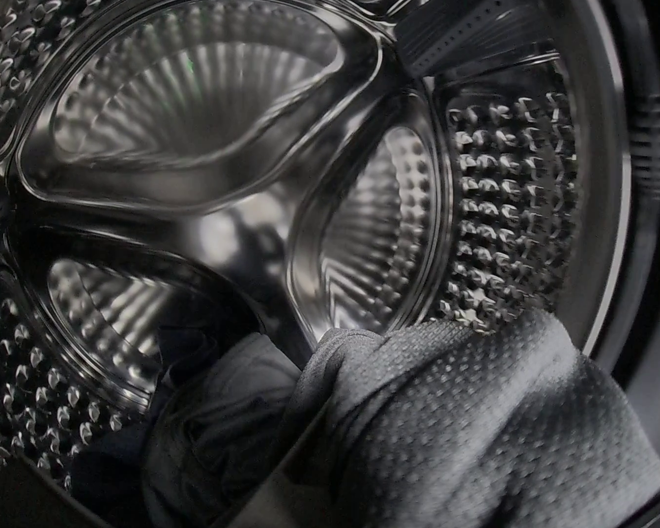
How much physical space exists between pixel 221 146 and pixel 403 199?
0.704 feet

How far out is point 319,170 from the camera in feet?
0.73

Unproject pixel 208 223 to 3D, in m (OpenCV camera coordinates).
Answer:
(-0.101, -0.033, 0.204)

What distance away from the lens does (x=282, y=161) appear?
20.6 centimetres

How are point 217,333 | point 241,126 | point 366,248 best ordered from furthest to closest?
point 366,248 → point 217,333 → point 241,126

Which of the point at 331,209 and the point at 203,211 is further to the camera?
the point at 331,209

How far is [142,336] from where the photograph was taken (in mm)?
236

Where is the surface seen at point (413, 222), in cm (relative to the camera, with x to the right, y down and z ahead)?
(10.6, -5.3, 31.1)

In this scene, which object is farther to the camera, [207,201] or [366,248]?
[366,248]

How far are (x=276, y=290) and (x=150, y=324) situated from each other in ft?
0.46

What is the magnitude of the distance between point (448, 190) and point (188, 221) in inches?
11.43

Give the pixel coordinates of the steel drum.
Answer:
(191,97)

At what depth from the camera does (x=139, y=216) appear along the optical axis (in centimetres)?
18.8

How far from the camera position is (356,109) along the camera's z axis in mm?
223

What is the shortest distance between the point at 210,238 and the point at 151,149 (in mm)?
88

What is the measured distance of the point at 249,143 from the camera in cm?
19.3

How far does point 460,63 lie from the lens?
17.4 cm

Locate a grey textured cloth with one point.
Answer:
(485, 441)

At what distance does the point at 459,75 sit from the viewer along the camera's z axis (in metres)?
0.19
